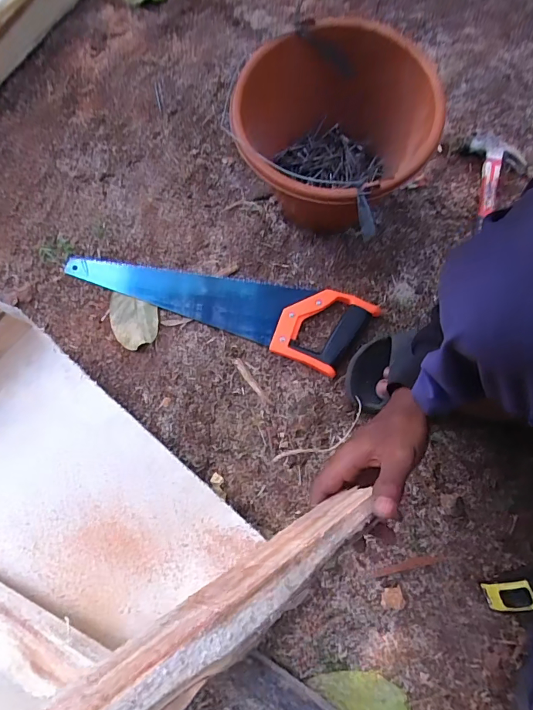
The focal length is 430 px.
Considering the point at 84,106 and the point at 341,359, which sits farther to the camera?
the point at 84,106

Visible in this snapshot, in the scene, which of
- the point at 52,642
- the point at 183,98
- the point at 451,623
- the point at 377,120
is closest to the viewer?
the point at 52,642

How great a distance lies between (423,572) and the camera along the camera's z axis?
0.56m

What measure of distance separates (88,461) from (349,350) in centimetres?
38.2

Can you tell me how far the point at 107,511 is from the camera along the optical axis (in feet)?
1.77

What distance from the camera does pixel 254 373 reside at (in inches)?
24.34

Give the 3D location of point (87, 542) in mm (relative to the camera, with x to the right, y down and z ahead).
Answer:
(-222, 232, 532)

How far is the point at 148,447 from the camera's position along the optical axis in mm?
549

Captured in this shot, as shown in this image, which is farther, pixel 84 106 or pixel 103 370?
pixel 84 106

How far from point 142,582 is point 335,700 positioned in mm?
281

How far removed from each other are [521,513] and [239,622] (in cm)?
47.4

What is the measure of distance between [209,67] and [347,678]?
952 millimetres

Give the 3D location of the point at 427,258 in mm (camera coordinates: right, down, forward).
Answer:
(243, -146, 649)

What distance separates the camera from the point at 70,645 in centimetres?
44.7

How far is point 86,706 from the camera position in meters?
0.22

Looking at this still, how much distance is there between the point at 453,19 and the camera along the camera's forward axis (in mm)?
742

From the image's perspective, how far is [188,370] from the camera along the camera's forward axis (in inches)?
24.35

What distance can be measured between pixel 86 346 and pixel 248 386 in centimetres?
24.5

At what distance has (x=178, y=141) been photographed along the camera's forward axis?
70.8 cm

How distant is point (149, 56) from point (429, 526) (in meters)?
0.88

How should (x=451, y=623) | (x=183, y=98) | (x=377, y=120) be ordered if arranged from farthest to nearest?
(x=183, y=98)
(x=377, y=120)
(x=451, y=623)

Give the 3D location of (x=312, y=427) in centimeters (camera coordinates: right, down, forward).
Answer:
(6.4, 10.0, 59.6)

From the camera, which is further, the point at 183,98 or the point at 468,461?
the point at 183,98
